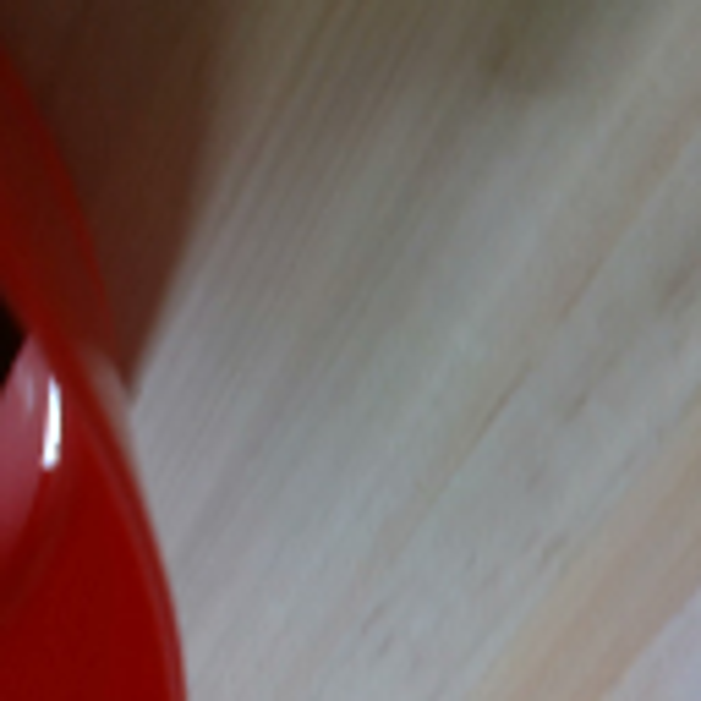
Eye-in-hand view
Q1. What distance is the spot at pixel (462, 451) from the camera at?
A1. 11.7 centimeters

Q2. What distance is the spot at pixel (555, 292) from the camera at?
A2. 10.8 centimeters

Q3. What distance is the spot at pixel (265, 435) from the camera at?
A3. 10.9 centimeters

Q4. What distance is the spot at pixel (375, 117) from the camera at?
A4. 9.1 centimeters

